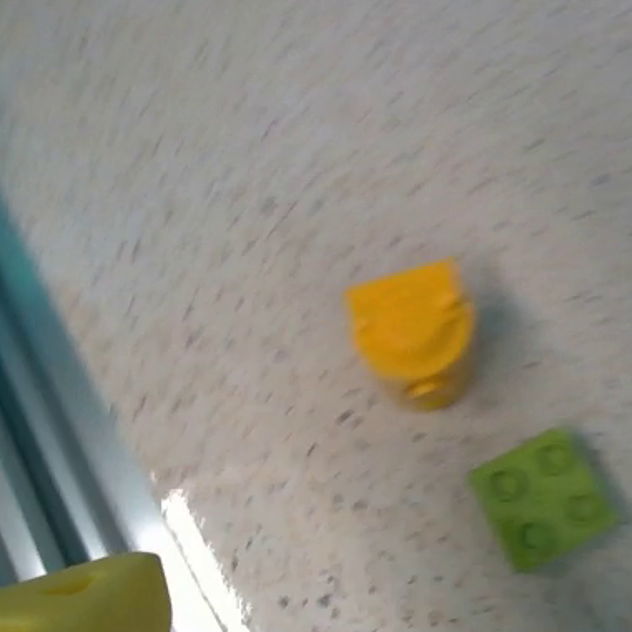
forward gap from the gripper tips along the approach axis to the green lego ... 3in.
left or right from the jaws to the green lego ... Right.
